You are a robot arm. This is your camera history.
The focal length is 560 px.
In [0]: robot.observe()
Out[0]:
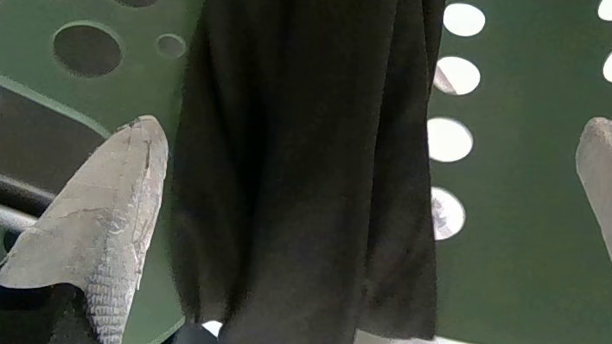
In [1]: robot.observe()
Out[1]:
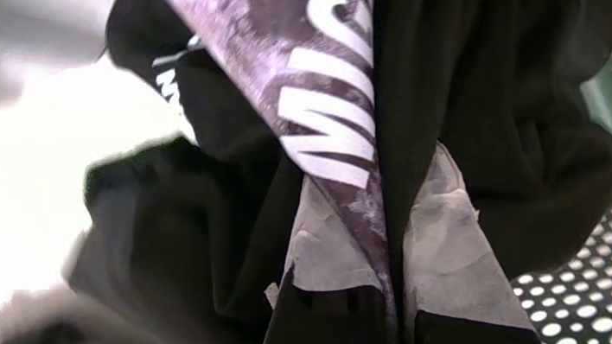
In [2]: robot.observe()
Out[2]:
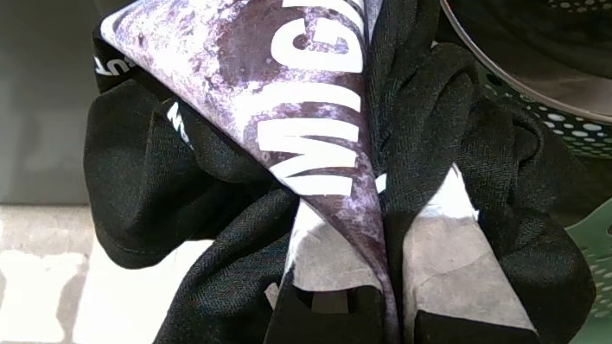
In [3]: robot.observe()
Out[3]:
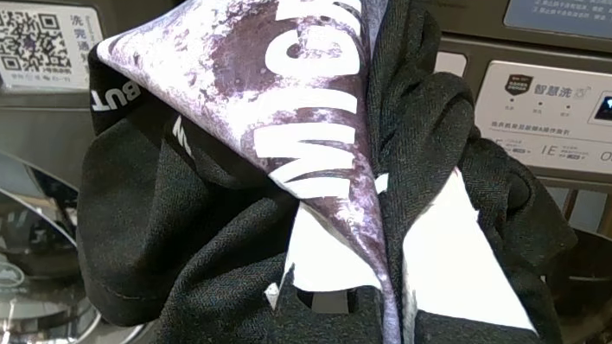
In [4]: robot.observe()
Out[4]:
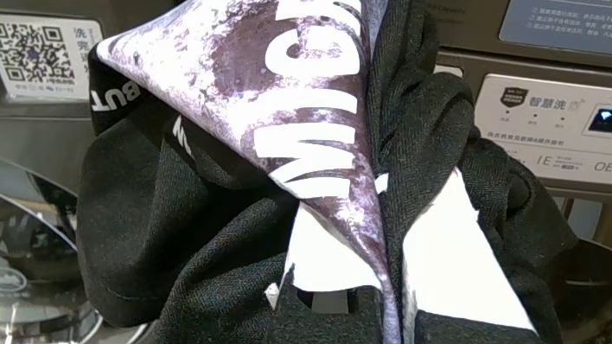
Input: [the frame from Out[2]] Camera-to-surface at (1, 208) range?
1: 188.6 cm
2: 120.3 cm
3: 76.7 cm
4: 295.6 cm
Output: 3
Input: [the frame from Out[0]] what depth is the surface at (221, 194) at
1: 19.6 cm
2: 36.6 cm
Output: 1
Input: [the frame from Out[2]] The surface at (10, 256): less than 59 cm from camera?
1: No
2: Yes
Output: 1
